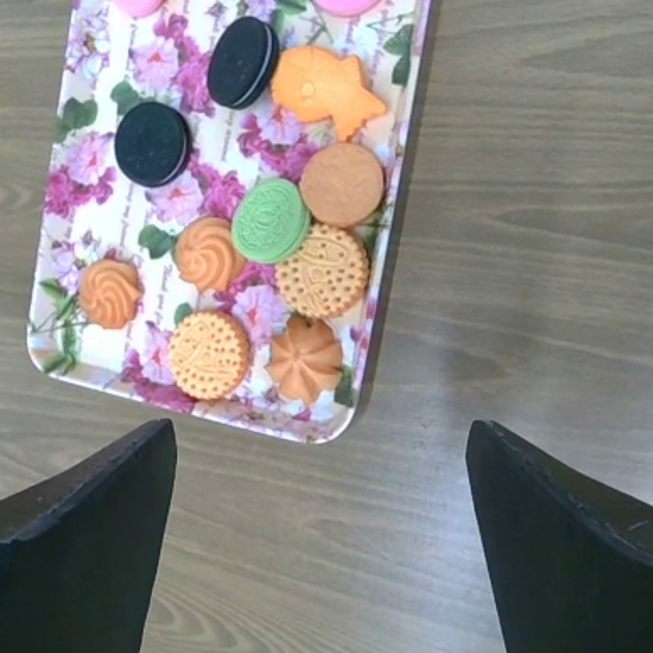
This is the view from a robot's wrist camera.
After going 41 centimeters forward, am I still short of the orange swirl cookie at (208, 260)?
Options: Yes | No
No

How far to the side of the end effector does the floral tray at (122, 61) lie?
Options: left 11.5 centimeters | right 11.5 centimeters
left 11.5 centimeters

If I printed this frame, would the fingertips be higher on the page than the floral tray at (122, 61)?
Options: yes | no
no

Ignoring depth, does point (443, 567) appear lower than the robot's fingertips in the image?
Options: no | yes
yes

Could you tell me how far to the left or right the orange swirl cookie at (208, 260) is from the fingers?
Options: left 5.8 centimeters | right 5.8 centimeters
left 5.8 centimeters

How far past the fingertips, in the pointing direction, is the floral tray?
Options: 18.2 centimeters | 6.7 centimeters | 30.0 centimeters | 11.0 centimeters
30.0 centimeters

